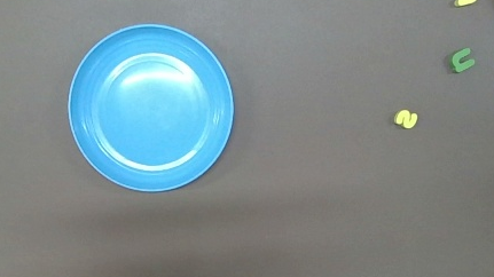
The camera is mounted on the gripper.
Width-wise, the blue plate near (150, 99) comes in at 19.7 centimeters.
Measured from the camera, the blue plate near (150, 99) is 54.4 centimeters away.
